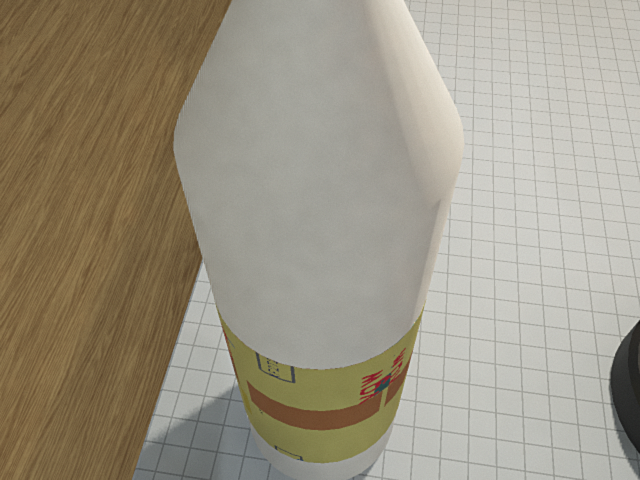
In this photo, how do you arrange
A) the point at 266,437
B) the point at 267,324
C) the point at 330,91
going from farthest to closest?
the point at 266,437 > the point at 267,324 > the point at 330,91

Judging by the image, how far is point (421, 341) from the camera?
40.4 cm

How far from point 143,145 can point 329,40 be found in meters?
1.454

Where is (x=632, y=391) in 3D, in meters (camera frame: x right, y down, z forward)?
(0.177, 0.086, 0.352)

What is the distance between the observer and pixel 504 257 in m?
0.443

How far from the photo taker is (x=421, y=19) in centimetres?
60.8

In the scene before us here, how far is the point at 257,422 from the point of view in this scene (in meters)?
0.310

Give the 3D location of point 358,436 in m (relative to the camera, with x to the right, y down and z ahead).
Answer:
(0.018, 0.094, 0.298)

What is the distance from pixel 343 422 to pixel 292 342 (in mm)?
80

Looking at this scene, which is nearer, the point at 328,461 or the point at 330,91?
the point at 330,91

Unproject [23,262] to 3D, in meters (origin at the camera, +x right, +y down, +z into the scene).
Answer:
(-0.627, 0.048, 1.317)

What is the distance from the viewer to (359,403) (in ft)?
0.859

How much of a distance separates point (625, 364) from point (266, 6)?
1.049 ft

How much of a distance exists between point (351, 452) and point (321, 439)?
0.032m

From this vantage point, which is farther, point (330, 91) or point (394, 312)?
point (394, 312)

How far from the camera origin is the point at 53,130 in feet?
5.084

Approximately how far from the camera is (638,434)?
1.156ft

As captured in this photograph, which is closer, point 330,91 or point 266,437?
point 330,91

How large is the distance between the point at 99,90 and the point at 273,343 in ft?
5.204

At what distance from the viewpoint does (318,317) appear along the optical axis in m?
0.195

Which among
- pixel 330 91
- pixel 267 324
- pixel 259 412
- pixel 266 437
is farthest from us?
pixel 266 437

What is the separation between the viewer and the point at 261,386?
25.8cm
